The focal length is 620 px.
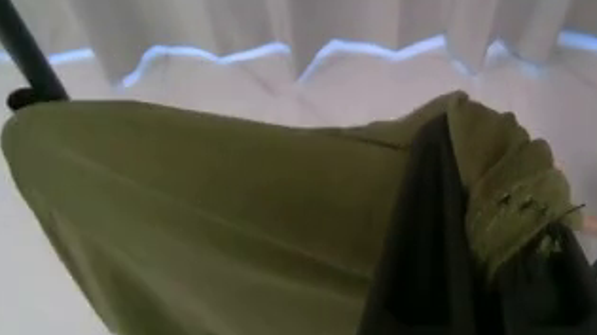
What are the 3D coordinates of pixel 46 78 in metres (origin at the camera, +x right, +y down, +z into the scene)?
(-0.210, -0.076, 0.563)

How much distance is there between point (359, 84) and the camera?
1.444m

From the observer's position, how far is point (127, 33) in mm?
1429

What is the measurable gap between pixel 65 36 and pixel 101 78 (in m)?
0.115

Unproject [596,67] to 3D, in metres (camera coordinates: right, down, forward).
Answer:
(0.746, -0.252, 1.427)

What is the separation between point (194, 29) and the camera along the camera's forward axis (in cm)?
144.3

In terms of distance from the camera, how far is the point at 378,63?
4.830 ft

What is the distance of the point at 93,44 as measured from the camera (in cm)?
138.2

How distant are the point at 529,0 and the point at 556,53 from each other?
0.229m

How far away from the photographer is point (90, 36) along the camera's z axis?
135.9cm

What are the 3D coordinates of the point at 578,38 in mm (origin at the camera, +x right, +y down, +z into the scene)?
(708, -326, 1441)

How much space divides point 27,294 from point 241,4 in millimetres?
714

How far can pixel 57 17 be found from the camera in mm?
1400

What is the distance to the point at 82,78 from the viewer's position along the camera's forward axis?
4.903ft

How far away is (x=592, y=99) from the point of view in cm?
138.3
